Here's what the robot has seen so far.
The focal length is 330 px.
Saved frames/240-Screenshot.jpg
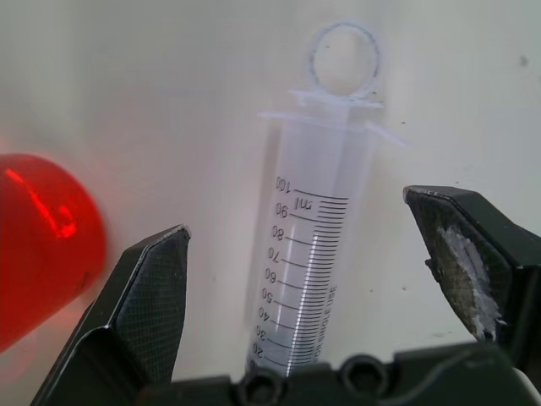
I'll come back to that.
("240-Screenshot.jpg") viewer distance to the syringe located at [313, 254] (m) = 0.11
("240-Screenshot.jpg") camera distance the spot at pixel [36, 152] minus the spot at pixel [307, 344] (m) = 0.02
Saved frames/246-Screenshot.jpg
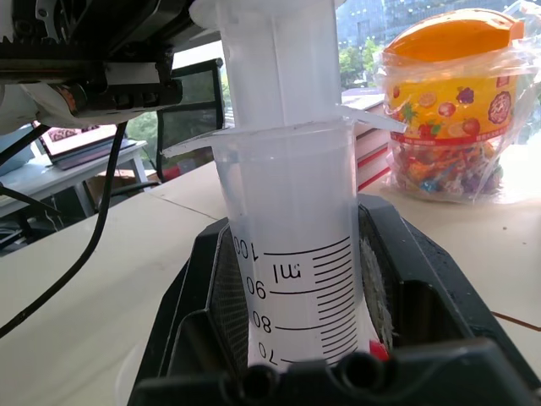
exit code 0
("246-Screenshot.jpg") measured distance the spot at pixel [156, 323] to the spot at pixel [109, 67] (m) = 0.09
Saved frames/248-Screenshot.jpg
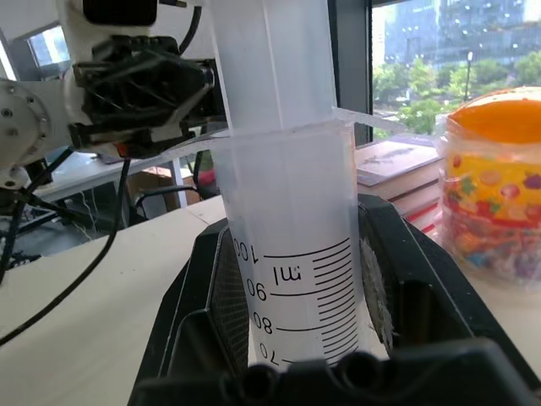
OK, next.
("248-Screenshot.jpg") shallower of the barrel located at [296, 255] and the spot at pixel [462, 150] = barrel located at [296, 255]
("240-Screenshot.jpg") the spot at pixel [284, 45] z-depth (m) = 0.11
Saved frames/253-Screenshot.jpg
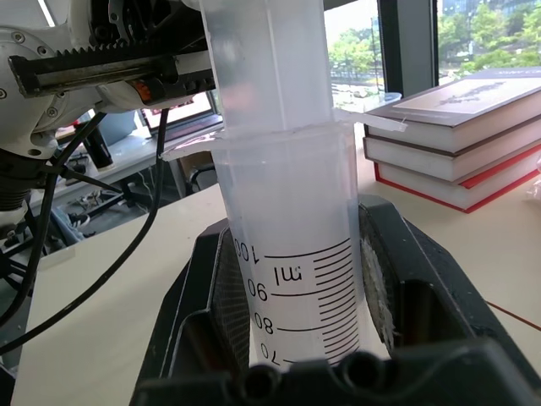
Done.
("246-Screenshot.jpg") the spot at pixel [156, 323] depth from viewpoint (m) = 0.06
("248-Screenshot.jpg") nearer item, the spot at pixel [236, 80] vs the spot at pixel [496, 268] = spot at pixel [236, 80]
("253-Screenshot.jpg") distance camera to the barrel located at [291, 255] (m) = 0.08
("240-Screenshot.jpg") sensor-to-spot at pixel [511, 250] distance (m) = 0.06
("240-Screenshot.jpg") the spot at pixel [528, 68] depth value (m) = 0.11
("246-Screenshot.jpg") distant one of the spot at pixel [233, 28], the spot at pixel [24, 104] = spot at pixel [24, 104]
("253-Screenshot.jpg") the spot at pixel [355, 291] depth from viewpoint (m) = 0.09
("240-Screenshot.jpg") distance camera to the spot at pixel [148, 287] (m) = 0.07
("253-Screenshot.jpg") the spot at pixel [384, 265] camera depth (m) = 0.07
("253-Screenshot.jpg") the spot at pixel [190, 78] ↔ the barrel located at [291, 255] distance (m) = 0.10
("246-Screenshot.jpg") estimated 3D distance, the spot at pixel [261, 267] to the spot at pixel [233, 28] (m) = 0.06
